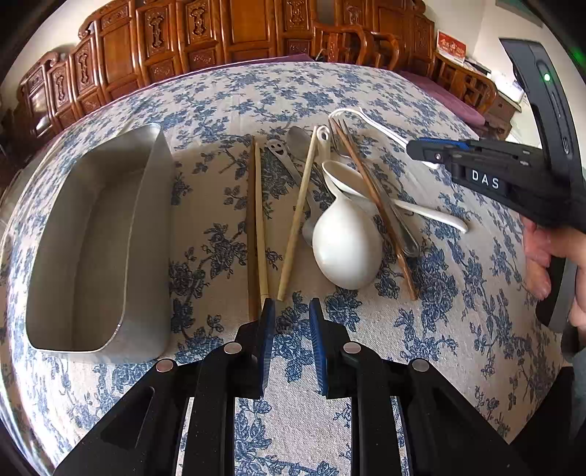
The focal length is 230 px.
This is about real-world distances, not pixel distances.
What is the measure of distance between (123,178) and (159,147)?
0.088 metres

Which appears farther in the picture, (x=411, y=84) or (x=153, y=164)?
(x=411, y=84)

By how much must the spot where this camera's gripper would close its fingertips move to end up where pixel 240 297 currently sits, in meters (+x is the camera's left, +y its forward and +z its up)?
(0.034, 0.012, 0.003)

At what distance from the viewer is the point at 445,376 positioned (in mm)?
114

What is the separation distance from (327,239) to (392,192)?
0.341 ft

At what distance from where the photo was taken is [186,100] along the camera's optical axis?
1.003 feet

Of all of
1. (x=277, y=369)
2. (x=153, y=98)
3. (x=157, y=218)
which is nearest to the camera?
(x=277, y=369)

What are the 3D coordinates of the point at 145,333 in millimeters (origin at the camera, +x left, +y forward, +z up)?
(79, 96, -45)

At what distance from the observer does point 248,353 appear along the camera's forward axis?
0.078m

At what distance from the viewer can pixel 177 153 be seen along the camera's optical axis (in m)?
0.219

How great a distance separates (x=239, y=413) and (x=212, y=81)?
1.744ft

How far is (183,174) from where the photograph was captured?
7.91 inches

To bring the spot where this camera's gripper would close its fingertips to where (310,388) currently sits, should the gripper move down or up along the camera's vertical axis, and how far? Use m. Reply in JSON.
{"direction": "down", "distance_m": 0.047}

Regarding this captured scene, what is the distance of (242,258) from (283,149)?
0.128 metres

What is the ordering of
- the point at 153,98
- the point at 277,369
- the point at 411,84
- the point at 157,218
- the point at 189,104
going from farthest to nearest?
the point at 411,84 > the point at 153,98 > the point at 189,104 > the point at 157,218 > the point at 277,369

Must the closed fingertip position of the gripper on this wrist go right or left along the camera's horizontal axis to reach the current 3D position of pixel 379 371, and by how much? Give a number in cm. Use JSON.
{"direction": "right", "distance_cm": 2.9}

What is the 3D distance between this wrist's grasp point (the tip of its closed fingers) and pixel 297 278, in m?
0.025

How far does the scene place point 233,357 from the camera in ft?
0.241

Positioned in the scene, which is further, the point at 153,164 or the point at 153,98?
the point at 153,98

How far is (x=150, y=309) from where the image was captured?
105 millimetres

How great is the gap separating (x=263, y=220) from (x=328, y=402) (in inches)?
5.40

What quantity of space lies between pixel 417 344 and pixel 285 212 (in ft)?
0.462

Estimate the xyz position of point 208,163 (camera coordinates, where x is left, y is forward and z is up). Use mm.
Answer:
(86, 208, 88)

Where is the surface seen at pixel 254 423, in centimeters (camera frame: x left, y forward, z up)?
(2.2, 10.2, -10.2)

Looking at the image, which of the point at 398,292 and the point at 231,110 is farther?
the point at 231,110

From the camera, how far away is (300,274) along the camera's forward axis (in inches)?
5.98

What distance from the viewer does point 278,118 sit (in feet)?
0.844
